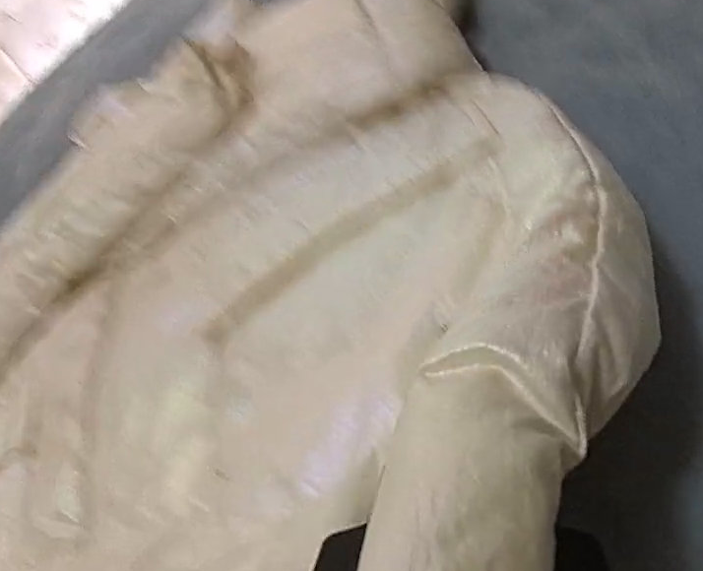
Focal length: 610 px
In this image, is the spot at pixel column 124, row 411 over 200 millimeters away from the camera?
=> yes
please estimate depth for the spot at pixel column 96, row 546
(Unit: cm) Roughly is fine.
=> approximately 25 centimeters
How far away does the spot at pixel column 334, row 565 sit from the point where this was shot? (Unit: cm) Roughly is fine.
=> approximately 9 centimeters
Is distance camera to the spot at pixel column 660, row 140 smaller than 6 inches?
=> no
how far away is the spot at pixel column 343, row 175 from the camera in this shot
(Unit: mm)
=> approximately 306 millimeters
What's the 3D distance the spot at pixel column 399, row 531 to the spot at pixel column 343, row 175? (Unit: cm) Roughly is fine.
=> approximately 24 centimeters
